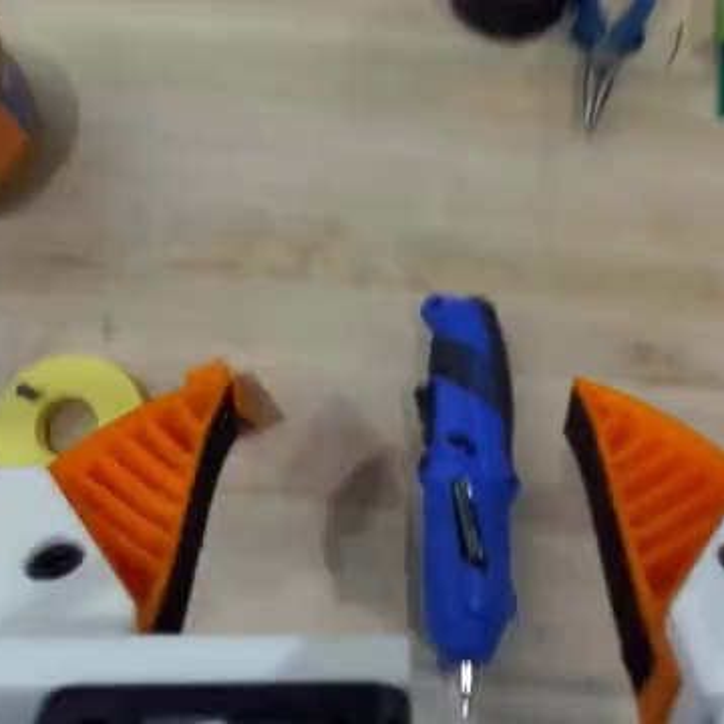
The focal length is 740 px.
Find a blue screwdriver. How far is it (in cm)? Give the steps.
Position in the image: (463, 395)
Opposite edges: (422, 507), (510, 504)
Apparent size = √((510 − 422)² + (507 − 504)²) = 88 px
Physical size ≈ 4.8 cm
Distance from the camera = focal length × physical size ÷ apparent size = 740 × 4.8 ÷ 88 = 40.4 cm
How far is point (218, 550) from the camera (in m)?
0.43
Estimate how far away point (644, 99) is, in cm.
50.5
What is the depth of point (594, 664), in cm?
41.0
